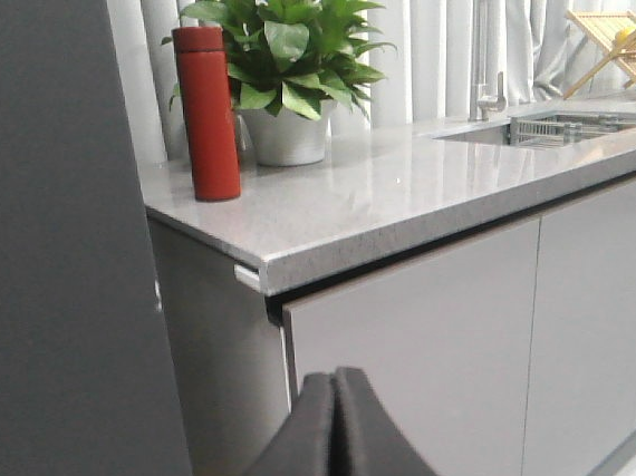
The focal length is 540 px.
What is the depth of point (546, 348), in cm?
102.5
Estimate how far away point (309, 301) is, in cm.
63.1
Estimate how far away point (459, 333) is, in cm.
83.7
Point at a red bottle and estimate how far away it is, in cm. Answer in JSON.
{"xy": [205, 113], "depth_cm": 76.5}
